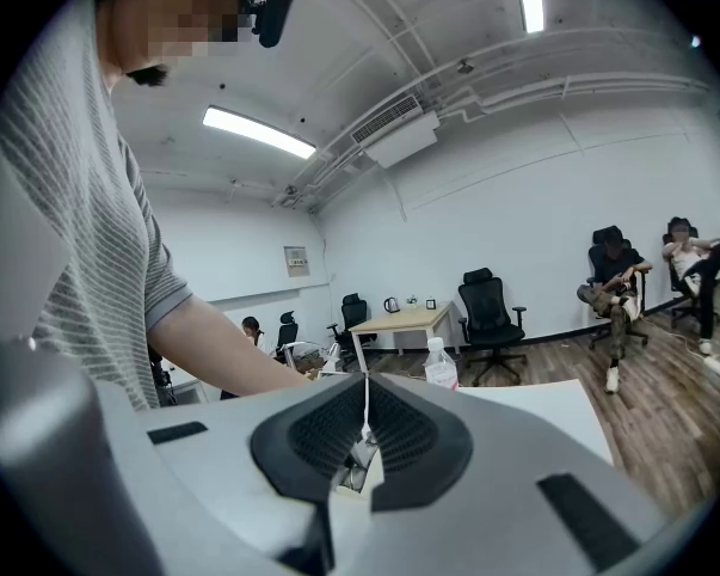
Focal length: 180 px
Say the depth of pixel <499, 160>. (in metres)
Roughly 1.620 m.

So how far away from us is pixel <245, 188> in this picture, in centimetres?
I'd say 237.4 cm.

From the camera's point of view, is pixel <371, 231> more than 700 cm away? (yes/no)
no

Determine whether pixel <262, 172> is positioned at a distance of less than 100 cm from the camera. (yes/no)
no

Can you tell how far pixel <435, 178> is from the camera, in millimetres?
Estimated at 2189 mm.

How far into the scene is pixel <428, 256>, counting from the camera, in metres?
It's roughly 2.390 m from the lens.

